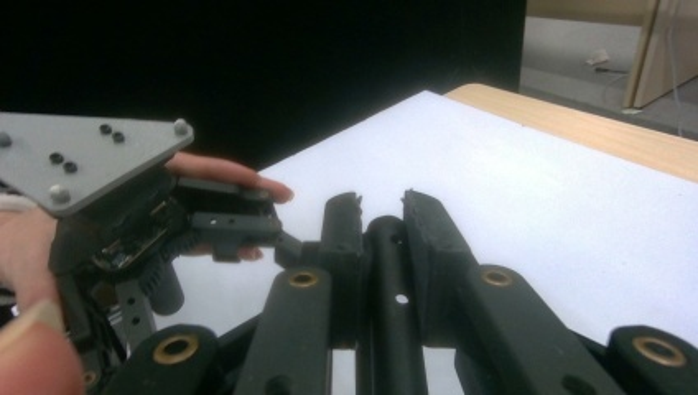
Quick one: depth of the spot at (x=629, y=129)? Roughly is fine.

about 42 cm

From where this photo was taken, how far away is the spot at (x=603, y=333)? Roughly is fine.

about 24 cm

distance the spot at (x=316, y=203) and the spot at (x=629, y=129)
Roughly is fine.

about 38 cm

